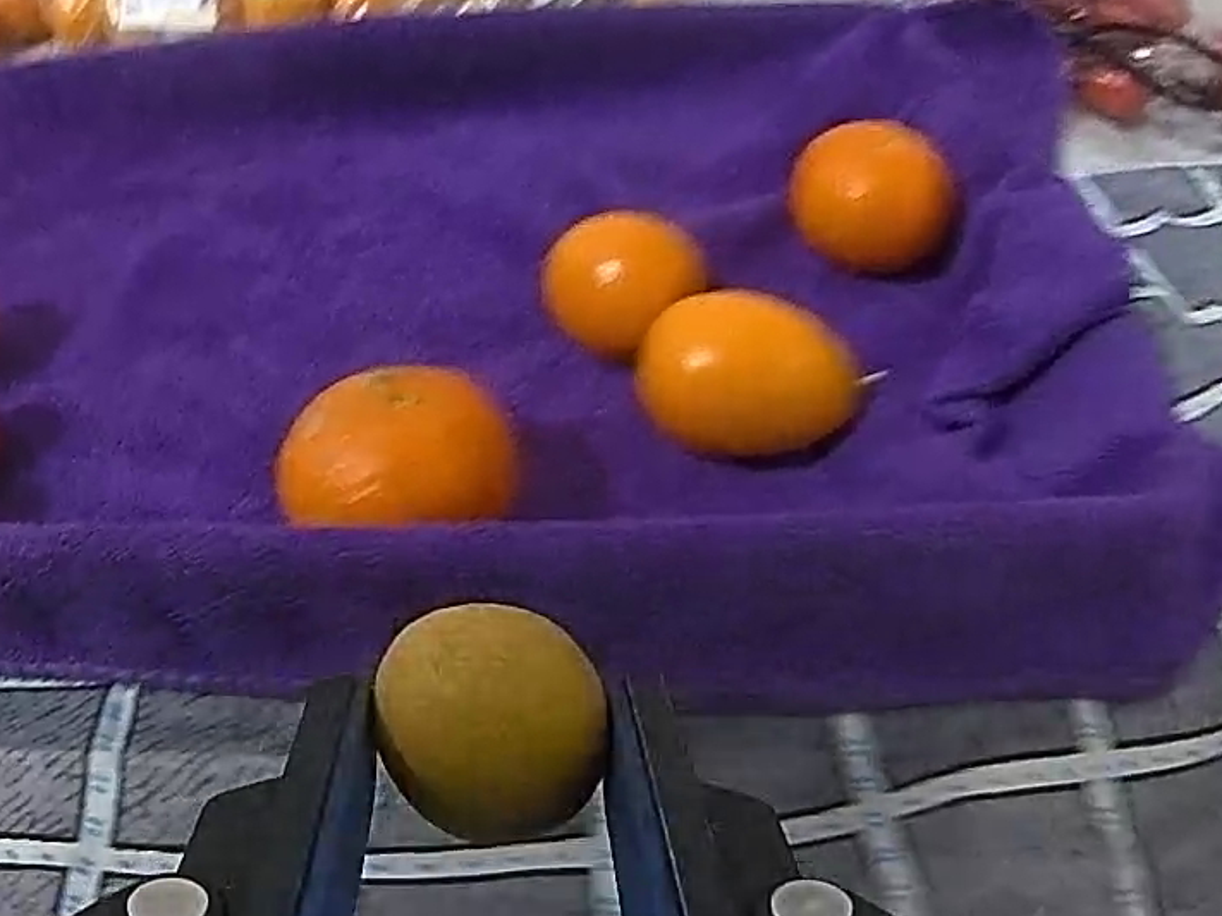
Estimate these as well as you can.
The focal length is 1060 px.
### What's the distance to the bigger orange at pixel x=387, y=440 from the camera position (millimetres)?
Approximately 175 mm.

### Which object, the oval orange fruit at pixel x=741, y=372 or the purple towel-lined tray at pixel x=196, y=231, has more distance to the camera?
The purple towel-lined tray is the farther one.

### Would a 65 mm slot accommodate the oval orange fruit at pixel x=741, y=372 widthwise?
yes

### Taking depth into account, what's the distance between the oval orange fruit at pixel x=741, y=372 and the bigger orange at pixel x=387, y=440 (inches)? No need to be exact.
About 3 in apart.

